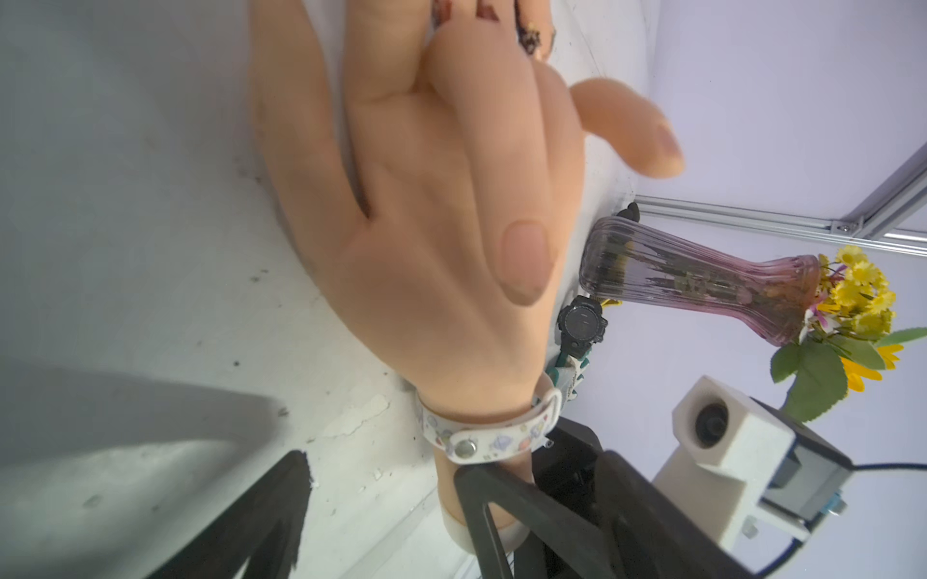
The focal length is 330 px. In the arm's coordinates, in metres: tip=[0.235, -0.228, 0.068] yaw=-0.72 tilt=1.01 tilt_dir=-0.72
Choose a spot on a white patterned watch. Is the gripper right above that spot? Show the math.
White patterned watch: pixel (471, 443)
Spot straight below the gripper: (338, 396)
Error right in the image ~ 0.024 m
Error up in the image ~ -0.020 m
Image right, in the arm's axes = (cos(yaw), sin(yaw)) = (cos(-0.72), sin(-0.72)) = (0.752, -0.659)
Image up, in the arm's axes = (-sin(yaw), cos(yaw)) = (0.659, 0.752)
Move = error right * image right + error up * image up = 0.024 * (0.752, -0.659) + (-0.020) * (0.659, 0.752) = (0.005, -0.031) m
Target = tip + move = (0.235, -0.228) + (0.005, -0.031) = (0.240, -0.259) m
Length of the move = sqrt(0.005**2 + (-0.031)**2) = 0.031 m
Lined up (within 0.02 m)? 0.031 >= 0.02, so no
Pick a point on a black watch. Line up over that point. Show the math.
Black watch: pixel (581, 322)
Spot straight below the gripper: (338, 396)
Error right in the image ~ 0.304 m
Error up in the image ~ -0.125 m (measured in the arm's xy plane; from this camera angle, the point appears above the landing spot)
Image right, in the arm's axes = (cos(yaw), sin(yaw)) = (cos(-0.72), sin(-0.72)) = (0.752, -0.659)
Image up, in the arm's axes = (-sin(yaw), cos(yaw)) = (0.659, 0.752)
Move = error right * image right + error up * image up = 0.304 * (0.752, -0.659) + (-0.125) * (0.659, 0.752) = (0.146, -0.294) m
Target = tip + move = (0.235, -0.228) + (0.146, -0.294) = (0.381, -0.522) m
Length of the move = sqrt(0.146**2 + (-0.294)**2) = 0.328 m
Already lined up (within 0.02 m)? 0.328 >= 0.02, so no
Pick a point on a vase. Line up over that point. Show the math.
Vase: pixel (645, 266)
Spot straight below the gripper: (338, 396)
Error right in the image ~ 0.392 m
Error up in the image ~ -0.079 m (measured in the arm's xy plane; from this camera angle, the point appears above the landing spot)
Image right, in the arm's axes = (cos(yaw), sin(yaw)) = (cos(-0.72), sin(-0.72)) = (0.752, -0.659)
Image up, in the arm's axes = (-sin(yaw), cos(yaw)) = (0.659, 0.752)
Move = error right * image right + error up * image up = 0.392 * (0.752, -0.659) + (-0.079) * (0.659, 0.752) = (0.243, -0.318) m
Target = tip + move = (0.235, -0.228) + (0.243, -0.318) = (0.478, -0.546) m
Length of the move = sqrt(0.243**2 + (-0.318)**2) = 0.400 m
Already lined up (within 0.02 m)? 0.400 >= 0.02, so no
